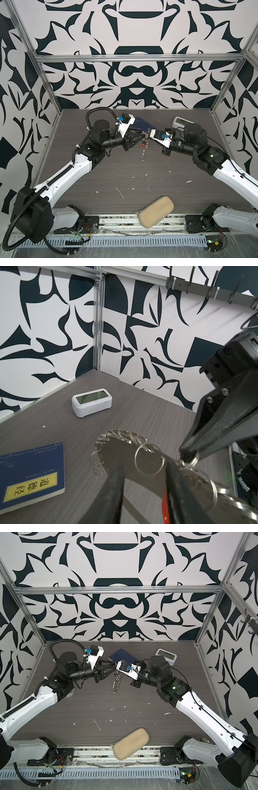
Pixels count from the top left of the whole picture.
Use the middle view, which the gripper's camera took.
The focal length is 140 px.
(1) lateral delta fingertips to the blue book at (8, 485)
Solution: For the blue book at (8, 485): 11.5 inches to the left.
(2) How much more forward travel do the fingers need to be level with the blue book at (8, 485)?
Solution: Looks like 5.3 inches.
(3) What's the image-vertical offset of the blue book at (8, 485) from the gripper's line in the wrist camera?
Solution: About 8.9 inches down.
